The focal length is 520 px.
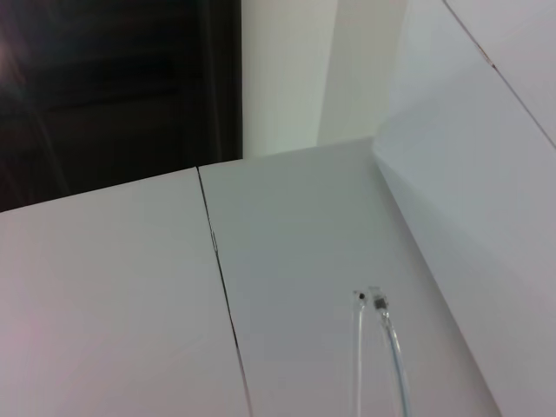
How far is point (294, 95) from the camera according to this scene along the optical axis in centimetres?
176.5

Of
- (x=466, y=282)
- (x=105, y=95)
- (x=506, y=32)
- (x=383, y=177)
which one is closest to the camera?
(x=506, y=32)

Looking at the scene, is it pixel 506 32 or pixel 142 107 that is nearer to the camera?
pixel 506 32

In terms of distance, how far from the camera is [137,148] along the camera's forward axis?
303.7cm

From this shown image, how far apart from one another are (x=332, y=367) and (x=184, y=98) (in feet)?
7.67

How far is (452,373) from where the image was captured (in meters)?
0.79

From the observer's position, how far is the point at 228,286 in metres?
0.87

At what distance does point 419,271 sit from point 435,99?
0.29 metres

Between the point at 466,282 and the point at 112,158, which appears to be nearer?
the point at 466,282

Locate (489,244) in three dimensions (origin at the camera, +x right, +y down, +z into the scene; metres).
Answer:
(0.260, 0.044, 0.671)

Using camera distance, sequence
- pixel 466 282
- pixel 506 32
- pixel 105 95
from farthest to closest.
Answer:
1. pixel 105 95
2. pixel 466 282
3. pixel 506 32

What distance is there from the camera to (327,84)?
1.43 metres

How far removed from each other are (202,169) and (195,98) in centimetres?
200.8

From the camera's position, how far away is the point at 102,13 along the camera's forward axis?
241.9cm

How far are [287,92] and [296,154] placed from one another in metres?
0.87

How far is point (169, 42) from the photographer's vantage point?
8.598ft

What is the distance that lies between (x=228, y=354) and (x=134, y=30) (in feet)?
6.94

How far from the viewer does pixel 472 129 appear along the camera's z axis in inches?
26.34

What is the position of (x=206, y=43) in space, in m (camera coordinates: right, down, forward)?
(-0.394, -0.848, 2.685)

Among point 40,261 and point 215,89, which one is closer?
point 40,261

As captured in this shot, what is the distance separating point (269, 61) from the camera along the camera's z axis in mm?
2034

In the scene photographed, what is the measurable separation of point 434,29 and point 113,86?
228.8 centimetres

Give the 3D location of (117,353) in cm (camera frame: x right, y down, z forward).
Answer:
(-25.8, 22.3, 82.3)
